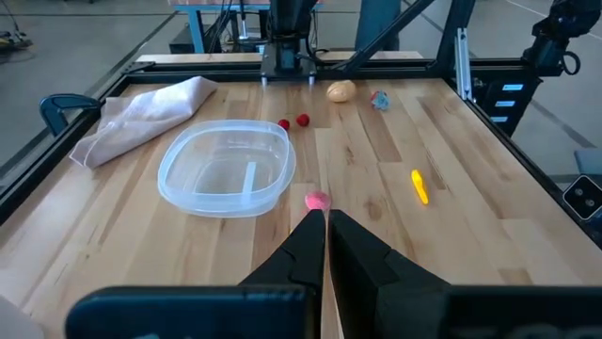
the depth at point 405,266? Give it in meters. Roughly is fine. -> 0.07
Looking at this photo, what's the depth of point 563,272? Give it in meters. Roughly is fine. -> 0.33
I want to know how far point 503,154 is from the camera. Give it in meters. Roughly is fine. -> 0.49
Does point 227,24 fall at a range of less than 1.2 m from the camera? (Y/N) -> N
